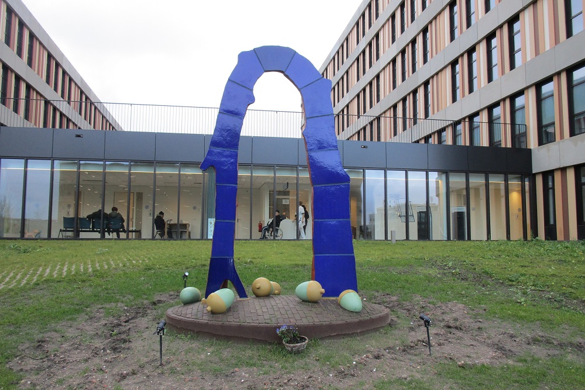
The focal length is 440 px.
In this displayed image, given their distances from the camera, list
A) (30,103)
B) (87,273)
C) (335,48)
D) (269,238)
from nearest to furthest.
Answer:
1. (87,273)
2. (269,238)
3. (30,103)
4. (335,48)

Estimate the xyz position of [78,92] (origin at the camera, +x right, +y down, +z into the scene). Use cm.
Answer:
(-1997, -962, 4072)

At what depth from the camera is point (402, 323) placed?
21.3 feet

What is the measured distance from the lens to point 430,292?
828 cm

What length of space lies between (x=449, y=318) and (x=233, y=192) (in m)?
3.92

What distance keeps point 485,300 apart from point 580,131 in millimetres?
15129

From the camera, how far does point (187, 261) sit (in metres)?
11.7

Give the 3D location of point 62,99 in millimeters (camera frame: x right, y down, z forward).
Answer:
(-18914, -7883, 35812)

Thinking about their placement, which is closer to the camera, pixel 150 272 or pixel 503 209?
pixel 150 272

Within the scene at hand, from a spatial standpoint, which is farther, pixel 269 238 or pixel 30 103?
pixel 30 103

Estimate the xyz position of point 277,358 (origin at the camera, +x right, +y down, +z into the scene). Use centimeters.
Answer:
(-17, 189, 502)

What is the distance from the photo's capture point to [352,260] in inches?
272

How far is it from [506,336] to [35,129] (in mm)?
18835

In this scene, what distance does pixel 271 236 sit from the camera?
1969 cm

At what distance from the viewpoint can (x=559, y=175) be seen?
20109mm

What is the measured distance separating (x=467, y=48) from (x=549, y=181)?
8900 millimetres

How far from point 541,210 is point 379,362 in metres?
19.8

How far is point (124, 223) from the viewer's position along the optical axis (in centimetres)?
1912

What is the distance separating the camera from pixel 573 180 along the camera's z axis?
63.2 feet

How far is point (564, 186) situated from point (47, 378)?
2151cm

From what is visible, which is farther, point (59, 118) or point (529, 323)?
point (59, 118)

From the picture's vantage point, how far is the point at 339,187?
7059mm

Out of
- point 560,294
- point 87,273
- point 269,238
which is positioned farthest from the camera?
point 269,238
